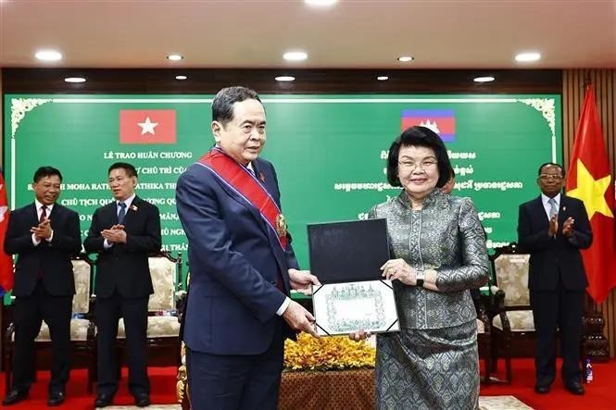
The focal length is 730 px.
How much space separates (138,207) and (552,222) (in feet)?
9.47

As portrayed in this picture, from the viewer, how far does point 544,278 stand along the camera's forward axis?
17.0 ft

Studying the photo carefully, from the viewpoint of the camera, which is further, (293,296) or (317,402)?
(293,296)

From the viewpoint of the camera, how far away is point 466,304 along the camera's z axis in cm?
234

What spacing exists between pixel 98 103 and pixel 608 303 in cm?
511

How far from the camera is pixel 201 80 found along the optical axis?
22.0 ft

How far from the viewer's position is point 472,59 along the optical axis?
255 inches

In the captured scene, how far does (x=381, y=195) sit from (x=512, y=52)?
1.72 metres

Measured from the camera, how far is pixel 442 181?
239 centimetres

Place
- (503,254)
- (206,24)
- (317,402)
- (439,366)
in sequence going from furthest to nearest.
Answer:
(503,254), (206,24), (317,402), (439,366)

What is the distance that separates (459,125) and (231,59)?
2.22 metres

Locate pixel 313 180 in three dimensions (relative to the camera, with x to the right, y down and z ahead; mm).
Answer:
(52, -224, 6773)

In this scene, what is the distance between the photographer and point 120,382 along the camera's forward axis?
5812 millimetres

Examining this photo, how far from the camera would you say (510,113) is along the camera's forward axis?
6910mm

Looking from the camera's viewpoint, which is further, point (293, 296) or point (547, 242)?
point (293, 296)

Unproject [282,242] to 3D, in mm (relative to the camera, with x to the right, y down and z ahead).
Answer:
(-80, 114, 2246)

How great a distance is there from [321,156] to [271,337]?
15.5 feet

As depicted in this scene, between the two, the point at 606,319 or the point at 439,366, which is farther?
the point at 606,319

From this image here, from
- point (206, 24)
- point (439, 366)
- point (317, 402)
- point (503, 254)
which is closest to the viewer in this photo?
point (439, 366)

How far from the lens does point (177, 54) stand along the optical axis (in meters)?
6.11

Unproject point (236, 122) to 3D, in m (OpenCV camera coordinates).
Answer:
(-0.21, -0.24, 2.12)

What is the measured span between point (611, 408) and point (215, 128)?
12.4 feet

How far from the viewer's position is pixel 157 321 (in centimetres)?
576
